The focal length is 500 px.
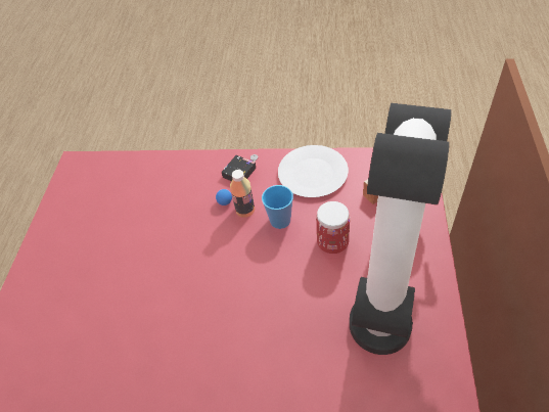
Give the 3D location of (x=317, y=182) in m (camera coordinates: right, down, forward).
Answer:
(0.125, -0.069, 1.475)

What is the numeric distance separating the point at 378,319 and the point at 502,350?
1.516 feet

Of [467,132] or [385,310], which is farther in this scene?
[467,132]

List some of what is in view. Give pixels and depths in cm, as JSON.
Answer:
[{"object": "jar", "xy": [332, 227], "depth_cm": 123.1}, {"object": "bottle", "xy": [241, 194], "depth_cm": 134.5}, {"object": "plate", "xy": [313, 171], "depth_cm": 150.3}, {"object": "cup", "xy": [278, 200], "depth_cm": 138.8}]

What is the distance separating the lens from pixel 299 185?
1470mm

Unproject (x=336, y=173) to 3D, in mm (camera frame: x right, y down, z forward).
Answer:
(183, -96, 1484)

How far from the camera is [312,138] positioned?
8.901ft

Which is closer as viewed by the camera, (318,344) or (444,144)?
(444,144)

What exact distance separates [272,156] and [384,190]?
0.75 meters

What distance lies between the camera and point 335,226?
1228mm

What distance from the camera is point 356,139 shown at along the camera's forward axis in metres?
2.68

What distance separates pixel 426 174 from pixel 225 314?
2.129 ft

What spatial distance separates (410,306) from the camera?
1049 millimetres

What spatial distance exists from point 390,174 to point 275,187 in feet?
1.84

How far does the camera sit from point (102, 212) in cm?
148.2

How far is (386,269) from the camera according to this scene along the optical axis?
97.7 cm

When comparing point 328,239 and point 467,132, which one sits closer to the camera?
point 328,239

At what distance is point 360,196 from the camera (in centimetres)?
143.3
